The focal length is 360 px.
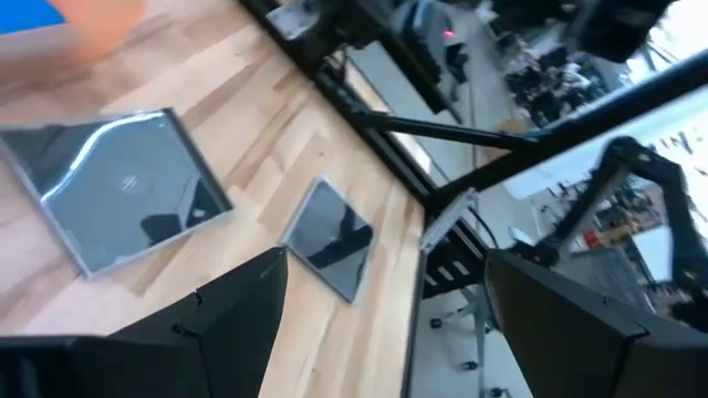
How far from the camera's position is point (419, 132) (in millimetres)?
620

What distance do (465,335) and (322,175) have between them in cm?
204.5

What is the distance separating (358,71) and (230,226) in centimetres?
48.0

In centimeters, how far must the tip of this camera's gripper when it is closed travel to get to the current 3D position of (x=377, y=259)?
42.5

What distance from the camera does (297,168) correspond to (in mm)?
484

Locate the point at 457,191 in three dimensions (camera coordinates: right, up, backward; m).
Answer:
(0.188, 0.019, -0.673)

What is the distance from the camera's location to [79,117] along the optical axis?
11.87 inches

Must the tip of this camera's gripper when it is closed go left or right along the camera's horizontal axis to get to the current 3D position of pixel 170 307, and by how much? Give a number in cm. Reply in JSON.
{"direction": "left", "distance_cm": 4.5}

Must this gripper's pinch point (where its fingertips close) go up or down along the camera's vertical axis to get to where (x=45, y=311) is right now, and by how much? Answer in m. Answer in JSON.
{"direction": "down", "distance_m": 0.053}

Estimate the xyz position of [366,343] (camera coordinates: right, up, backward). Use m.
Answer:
(0.012, -0.174, -0.441)

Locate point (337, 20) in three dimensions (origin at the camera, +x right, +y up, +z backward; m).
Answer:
(-0.029, 0.271, -0.532)

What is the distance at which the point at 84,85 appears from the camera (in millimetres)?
316

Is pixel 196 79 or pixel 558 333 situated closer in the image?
pixel 558 333

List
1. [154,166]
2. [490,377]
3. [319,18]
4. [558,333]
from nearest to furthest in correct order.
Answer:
[558,333]
[154,166]
[319,18]
[490,377]

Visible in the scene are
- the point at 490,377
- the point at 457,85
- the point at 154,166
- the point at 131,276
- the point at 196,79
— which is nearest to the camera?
the point at 131,276

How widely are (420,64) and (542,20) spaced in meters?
0.64

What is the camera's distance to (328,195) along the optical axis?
0.51m

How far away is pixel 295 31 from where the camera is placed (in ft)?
1.88

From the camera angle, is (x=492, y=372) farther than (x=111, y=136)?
Yes

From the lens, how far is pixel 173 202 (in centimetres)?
33.0

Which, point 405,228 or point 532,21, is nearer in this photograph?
point 532,21

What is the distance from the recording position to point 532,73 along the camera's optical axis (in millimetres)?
4681

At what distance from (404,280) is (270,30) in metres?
0.45

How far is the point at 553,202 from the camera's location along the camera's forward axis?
477.5 centimetres

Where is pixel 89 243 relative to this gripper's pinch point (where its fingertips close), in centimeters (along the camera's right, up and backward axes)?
(-21.2, -1.2, -15.8)

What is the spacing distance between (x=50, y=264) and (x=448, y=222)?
555 millimetres

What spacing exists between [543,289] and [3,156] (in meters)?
0.34
